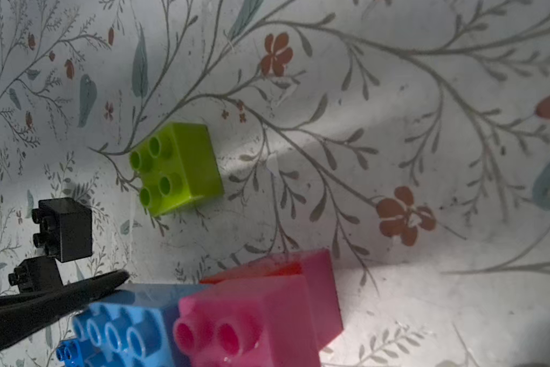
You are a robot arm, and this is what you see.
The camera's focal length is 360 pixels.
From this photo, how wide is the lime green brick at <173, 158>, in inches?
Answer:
1.4 inches.
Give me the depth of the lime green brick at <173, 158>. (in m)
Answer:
0.155 meters.
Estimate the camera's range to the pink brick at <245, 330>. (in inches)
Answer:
3.5 inches.
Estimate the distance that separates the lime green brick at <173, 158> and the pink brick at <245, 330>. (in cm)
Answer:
9.3 centimeters.
